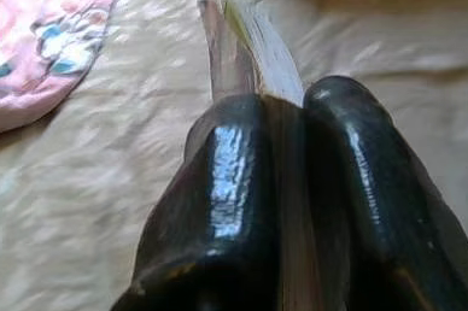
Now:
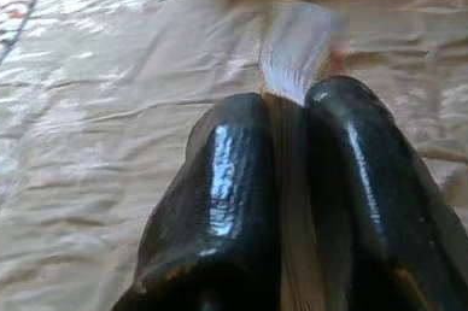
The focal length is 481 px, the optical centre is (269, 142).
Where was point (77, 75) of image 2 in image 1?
[174, 84]
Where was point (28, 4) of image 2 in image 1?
[107, 9]
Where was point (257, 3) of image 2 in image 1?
[346, 12]
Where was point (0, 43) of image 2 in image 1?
[88, 50]
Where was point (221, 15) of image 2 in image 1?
[312, 24]
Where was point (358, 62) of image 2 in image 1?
[463, 75]
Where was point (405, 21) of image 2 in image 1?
out of view
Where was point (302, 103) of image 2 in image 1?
on the gripper
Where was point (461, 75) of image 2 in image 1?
out of view
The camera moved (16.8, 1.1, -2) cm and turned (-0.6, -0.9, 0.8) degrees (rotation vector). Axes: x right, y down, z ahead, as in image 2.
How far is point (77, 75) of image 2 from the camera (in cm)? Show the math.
In image 1: (174, 84)
Lens distortion: small
Without the rotation = (174, 84) rotated by (0.6, 0.9, -0.8) degrees = (181, 80)
Disparity in x = 181 − 77 = 104 px
Pixels from centre = 181 − 269 = -88 px
Depth = (focal length × move right − pixels from centre × move ahead) ÷ disparity = (481 × 16.8 − (-88) × (-2)) ÷ 104 = (8080.8 − 176) ÷ 104 = 7904.8 ÷ 104 = 76.0 cm
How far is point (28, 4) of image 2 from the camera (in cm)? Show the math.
In image 1: (107, 9)
Lens distortion: small
Without the rotation = (107, 9) rotated by (0.6, 0.9, -0.8) degrees = (113, 6)
Disparity in x = 113 − 28 = 85 px
Pixels from centre = 113 − 269 = -156 px
Depth = (focal length × move right − pixels from centre × move ahead) ÷ disparity = (481 × 16.8 − (-156) × (-2)) ÷ 85 = (8080.8 − 312) ÷ 85 = 7768.8 ÷ 85 = 91.4 cm
